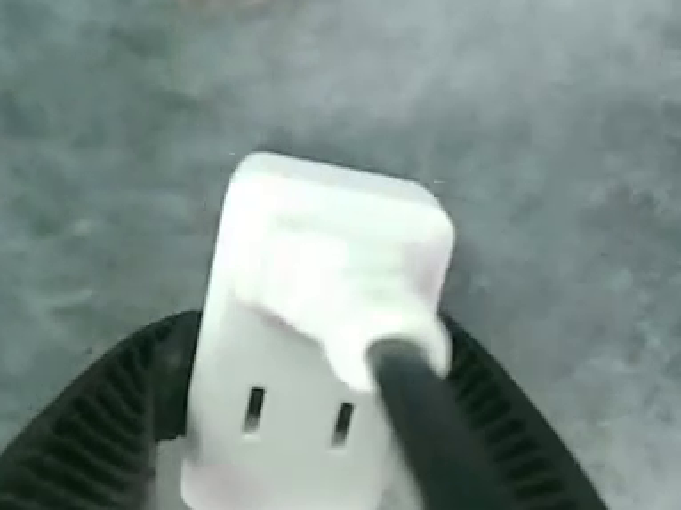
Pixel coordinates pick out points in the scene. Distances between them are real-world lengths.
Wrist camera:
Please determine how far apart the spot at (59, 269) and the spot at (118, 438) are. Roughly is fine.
5 centimetres
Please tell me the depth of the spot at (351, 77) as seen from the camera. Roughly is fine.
13 centimetres
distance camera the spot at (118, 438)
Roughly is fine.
10 centimetres
